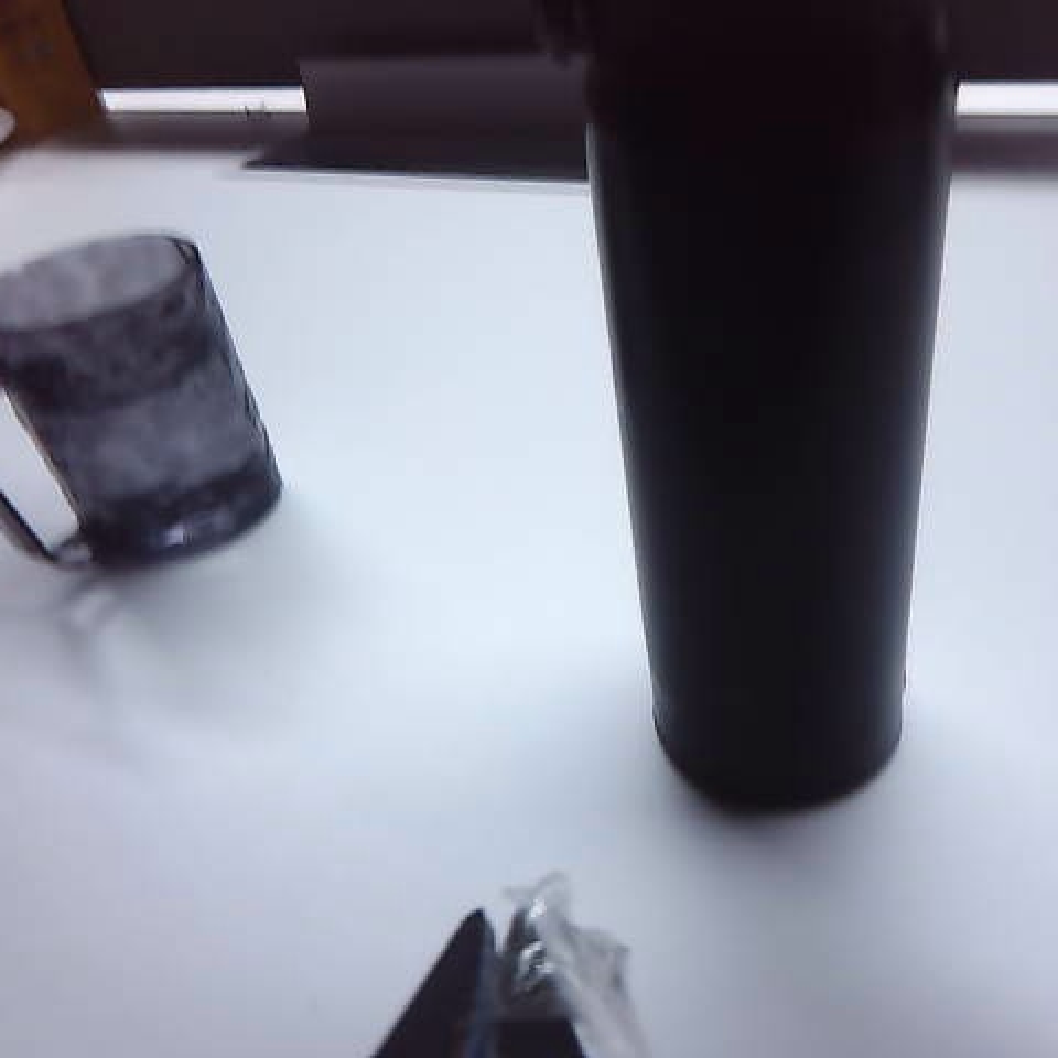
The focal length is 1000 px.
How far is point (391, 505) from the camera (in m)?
0.379
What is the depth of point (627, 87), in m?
0.158
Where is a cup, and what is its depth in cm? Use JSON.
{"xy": [104, 340], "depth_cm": 31.6}
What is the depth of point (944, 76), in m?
0.160
